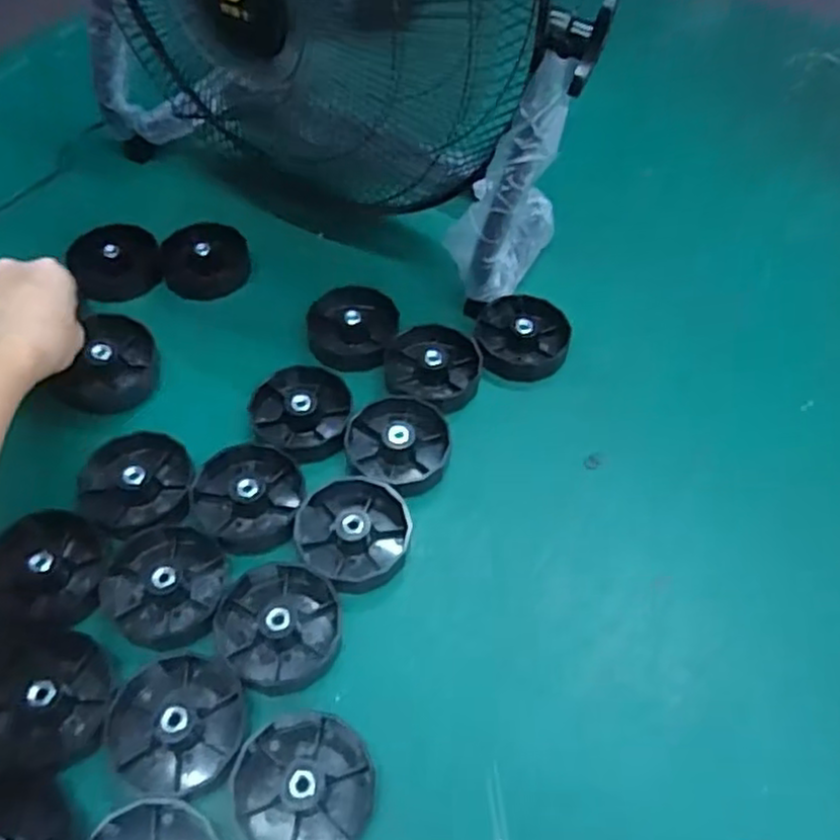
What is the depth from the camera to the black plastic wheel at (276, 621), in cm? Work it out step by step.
Opposite edges: (275, 562), (275, 695)
Actual size parallel to the image plane ~ 7.4 cm
Size in pixels = 695 - 562 = 133 px
Focal length ~ 720 px
Distance from the camera = focal length * actual size / size in pixels = 720 * 7.4 / 133 = 40.1 cm
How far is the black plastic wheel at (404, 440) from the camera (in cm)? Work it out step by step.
Opposite edges: (344, 446), (450, 446)
Actual size parallel to the image plane ~ 7.0 cm
Size in pixels = 450 - 344 = 106 px
Distance from the camera = focal length * actual size / size in pixels = 720 * 7.0 / 106 = 47.5 cm
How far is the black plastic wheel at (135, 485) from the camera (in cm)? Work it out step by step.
Opposite edges: (77, 482), (192, 482)
Actual size parallel to the image plane ~ 7.2 cm
Size in pixels = 192 - 77 = 115 px
Distance from the camera = focal length * actual size / size in pixels = 720 * 7.2 / 115 = 45.1 cm
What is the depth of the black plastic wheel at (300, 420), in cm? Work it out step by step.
Opposite edges: (248, 412), (351, 412)
Actual size parallel to the image plane ~ 6.9 cm
Size in pixels = 351 - 248 = 103 px
Distance from the camera = focal length * actual size / size in pixels = 720 * 6.9 / 103 = 48.2 cm
